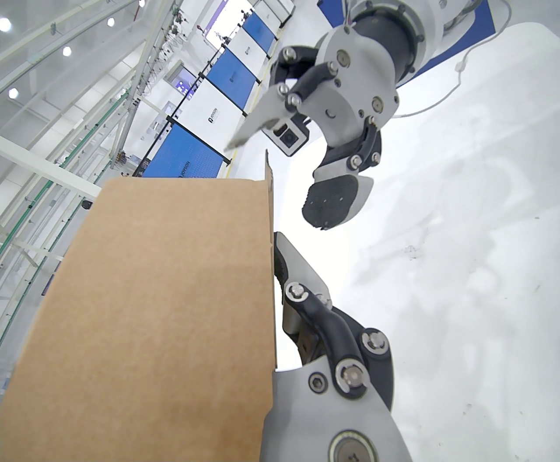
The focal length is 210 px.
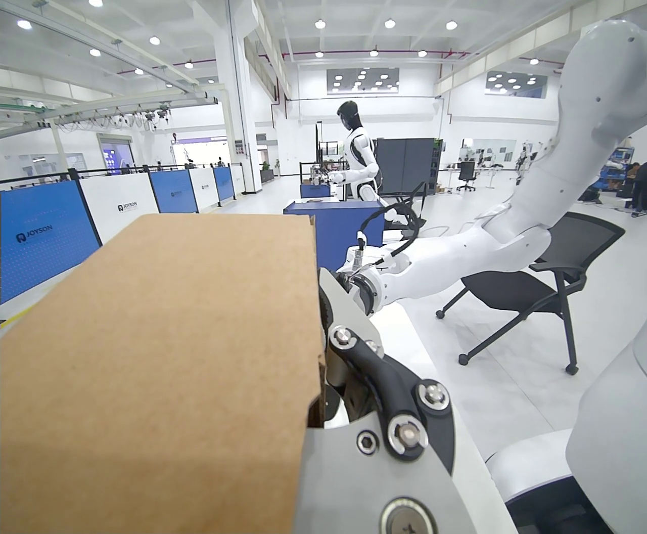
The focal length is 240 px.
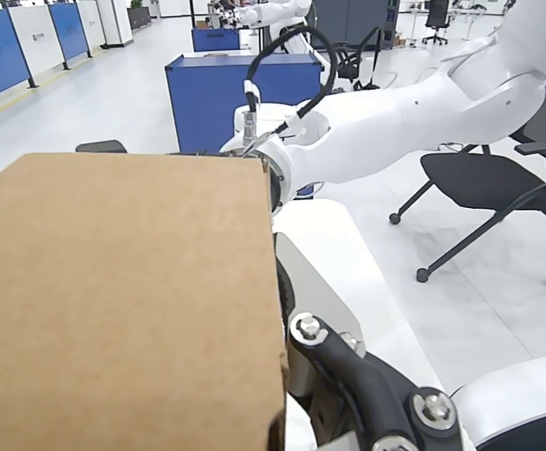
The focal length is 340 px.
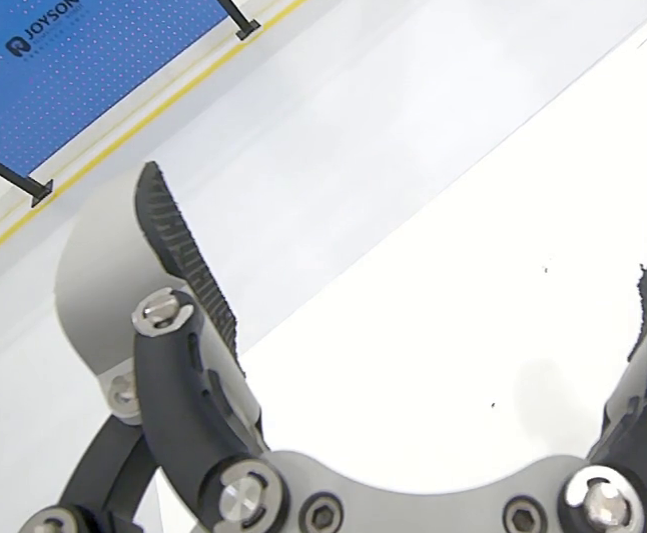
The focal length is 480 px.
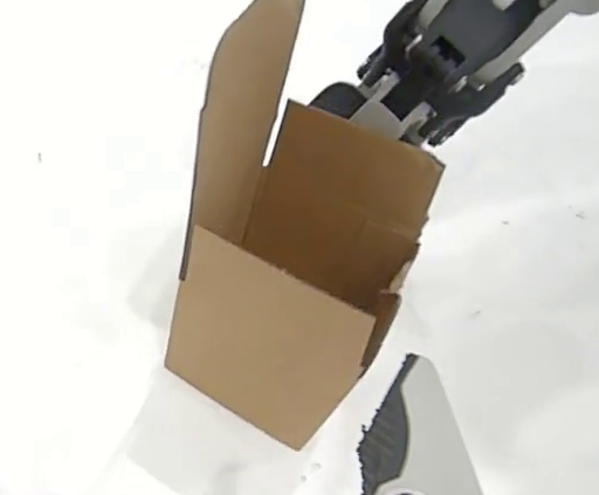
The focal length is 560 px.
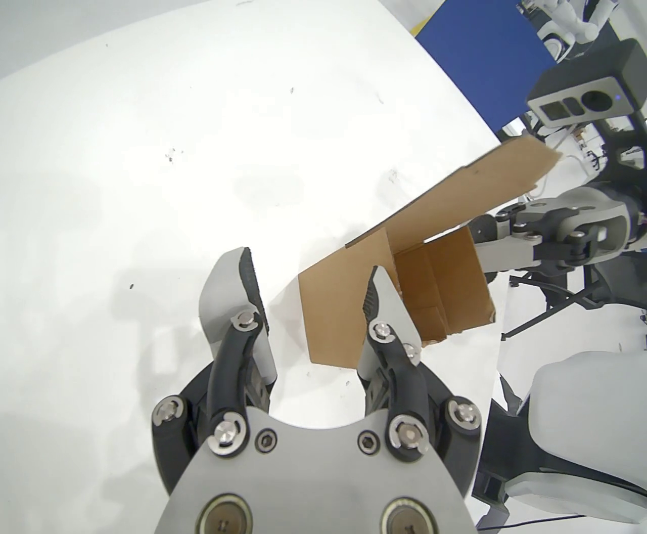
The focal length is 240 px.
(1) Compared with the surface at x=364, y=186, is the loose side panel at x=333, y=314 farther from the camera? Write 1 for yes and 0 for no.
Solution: 0
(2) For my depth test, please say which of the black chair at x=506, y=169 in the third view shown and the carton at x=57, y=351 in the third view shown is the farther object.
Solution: I think the black chair.
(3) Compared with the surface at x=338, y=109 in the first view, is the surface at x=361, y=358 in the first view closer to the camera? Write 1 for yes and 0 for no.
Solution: 1
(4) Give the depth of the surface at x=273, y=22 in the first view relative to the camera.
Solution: Close to 508.3 cm.
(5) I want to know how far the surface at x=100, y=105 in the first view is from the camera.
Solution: I'd estimate 470.8 cm.
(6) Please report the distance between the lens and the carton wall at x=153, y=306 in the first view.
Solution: It's about 6.1 cm away.
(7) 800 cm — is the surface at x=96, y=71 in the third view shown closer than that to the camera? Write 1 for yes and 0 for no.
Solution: 1
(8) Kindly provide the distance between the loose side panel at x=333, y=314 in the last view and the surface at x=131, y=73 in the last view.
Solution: Estimated: 27.5 cm.
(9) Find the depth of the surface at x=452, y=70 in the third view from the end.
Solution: Depth: 156.0 cm.
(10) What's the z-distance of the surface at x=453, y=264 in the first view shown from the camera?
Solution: 25.6 cm from the camera.
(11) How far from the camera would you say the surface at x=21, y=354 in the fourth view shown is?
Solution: About 205.6 cm.
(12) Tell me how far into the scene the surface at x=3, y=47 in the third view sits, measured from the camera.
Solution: It's roughly 393.0 cm from the lens.
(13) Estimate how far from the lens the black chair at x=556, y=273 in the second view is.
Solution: Close to 103.4 cm.
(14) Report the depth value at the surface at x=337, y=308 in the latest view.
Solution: 17.5 cm from the camera.
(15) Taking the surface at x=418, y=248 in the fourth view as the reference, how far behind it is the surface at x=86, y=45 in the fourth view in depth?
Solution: The surface at x=86, y=45 in the fourth view sits 199.5 cm further back.
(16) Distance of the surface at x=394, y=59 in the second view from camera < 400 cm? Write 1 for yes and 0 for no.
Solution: 0
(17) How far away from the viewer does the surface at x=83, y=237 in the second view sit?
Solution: The surface at x=83, y=237 in the second view sits about 275.2 cm away.
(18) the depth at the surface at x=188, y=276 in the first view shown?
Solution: 6.8 cm from the camera.
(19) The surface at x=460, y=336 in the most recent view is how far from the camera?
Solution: Around 31.2 cm.
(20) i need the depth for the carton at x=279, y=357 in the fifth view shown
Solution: Its depth is about 24.0 cm.
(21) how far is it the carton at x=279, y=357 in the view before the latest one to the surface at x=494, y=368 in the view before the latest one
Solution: It comes to 15.3 cm.
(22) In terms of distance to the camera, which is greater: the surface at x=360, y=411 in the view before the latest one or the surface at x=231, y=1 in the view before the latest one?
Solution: Probably the surface at x=231, y=1 in the view before the latest one.
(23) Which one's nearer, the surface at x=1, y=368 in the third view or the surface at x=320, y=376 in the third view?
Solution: The surface at x=1, y=368 in the third view is nearer the lens.
